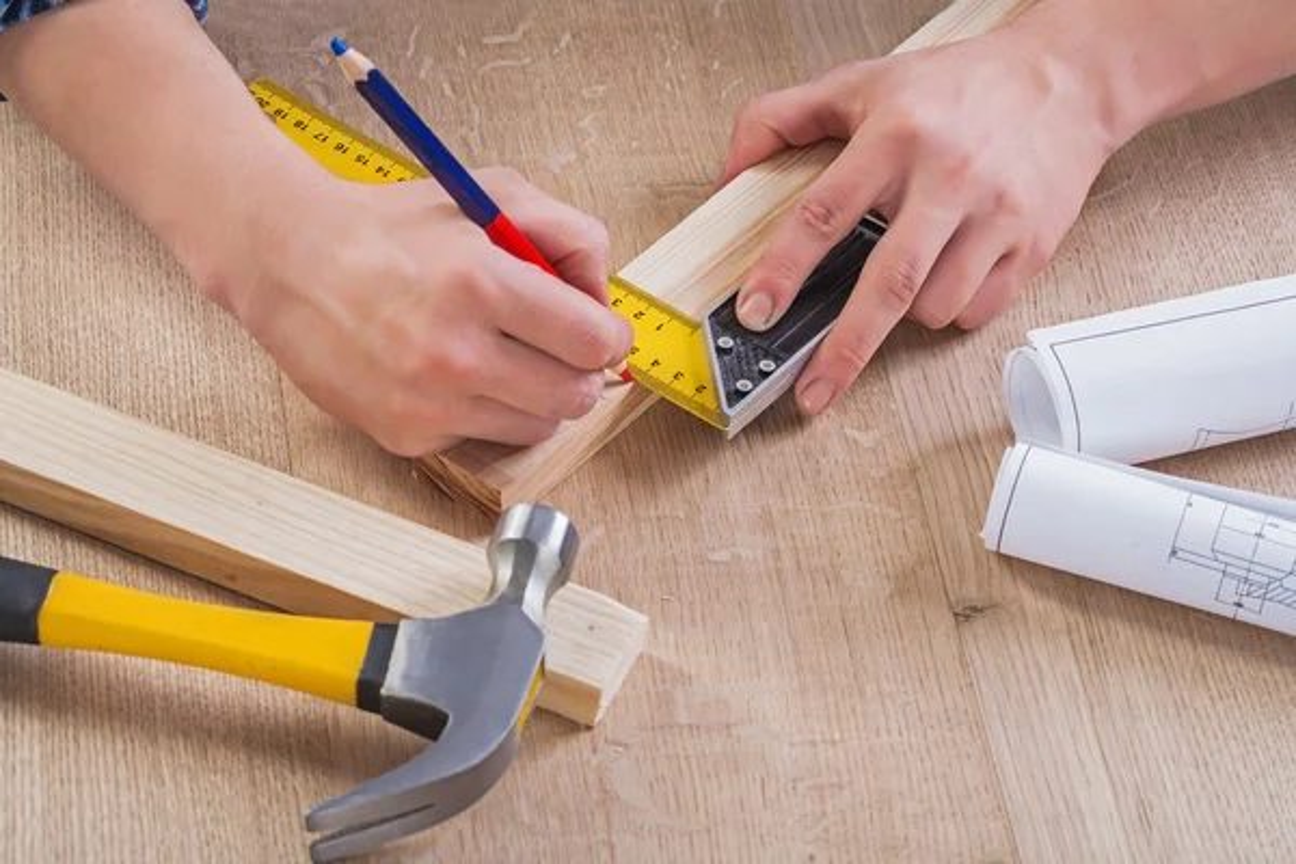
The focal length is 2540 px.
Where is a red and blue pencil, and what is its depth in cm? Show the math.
Pixel: (437, 160)
Opposite edges: (333, 39), (627, 376)
Span in pixels = sqrt((627 - 333)^2 + (376 - 39)^2) = 447 px
True span: about 15.5 cm
Distance = focal length * true span / span in pixels = 2540 * 15.5 / 447 = 88.1 cm
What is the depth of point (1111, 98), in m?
1.05
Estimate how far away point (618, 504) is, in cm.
96.5
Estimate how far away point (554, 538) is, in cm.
87.1
